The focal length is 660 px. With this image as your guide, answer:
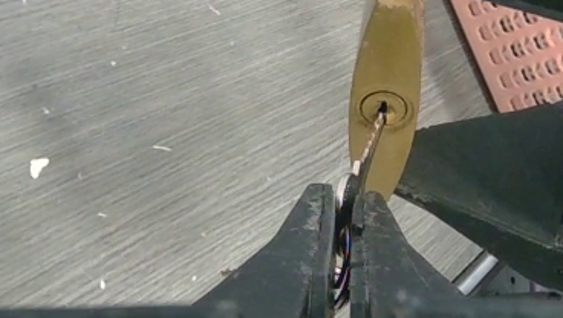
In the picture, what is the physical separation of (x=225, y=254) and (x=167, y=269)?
0.035 metres

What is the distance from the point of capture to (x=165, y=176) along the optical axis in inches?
14.07

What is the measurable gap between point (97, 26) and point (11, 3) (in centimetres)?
4.2

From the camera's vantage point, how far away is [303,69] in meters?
0.435

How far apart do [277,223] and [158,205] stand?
0.077 metres

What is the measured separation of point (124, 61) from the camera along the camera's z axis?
355 mm

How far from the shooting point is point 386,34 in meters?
0.150

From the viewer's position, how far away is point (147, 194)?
0.349 metres

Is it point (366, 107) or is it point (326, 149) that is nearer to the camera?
point (366, 107)

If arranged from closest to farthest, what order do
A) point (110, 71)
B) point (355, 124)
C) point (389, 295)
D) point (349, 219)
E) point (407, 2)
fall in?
point (389, 295) < point (349, 219) < point (407, 2) < point (355, 124) < point (110, 71)

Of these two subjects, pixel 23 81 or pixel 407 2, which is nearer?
pixel 407 2

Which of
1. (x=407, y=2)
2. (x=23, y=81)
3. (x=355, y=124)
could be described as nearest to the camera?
(x=407, y=2)

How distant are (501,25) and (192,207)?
30.3 cm

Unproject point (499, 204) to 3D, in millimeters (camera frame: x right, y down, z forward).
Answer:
(64, 13, 190)

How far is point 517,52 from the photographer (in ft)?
1.699

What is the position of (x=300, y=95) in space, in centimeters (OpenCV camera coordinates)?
(1.3, -4.1, 42.8)

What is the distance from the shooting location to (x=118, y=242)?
335mm

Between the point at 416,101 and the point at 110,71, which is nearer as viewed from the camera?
the point at 416,101

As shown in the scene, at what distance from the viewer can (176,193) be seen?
0.360 metres

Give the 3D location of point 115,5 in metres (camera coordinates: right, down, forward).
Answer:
(-0.087, -0.082, 0.359)

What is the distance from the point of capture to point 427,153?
0.657 feet

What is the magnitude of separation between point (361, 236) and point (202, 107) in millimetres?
277

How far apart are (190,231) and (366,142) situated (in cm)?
20.6
